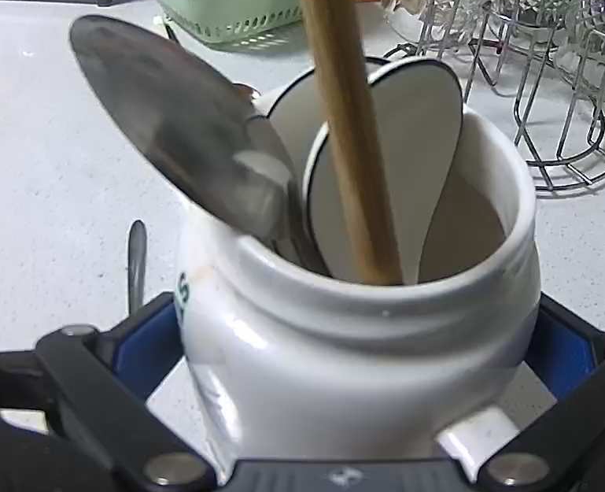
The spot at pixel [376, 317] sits nine centimetres from the camera.
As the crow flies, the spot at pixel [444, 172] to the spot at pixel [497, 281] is four centimetres.
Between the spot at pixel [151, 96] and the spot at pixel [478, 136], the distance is seven centimetres.
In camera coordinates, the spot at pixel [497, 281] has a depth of nine centimetres.
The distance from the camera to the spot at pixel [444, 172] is twelve centimetres.
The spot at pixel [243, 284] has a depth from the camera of nine centimetres.
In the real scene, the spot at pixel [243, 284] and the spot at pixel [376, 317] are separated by two centimetres, point to point.
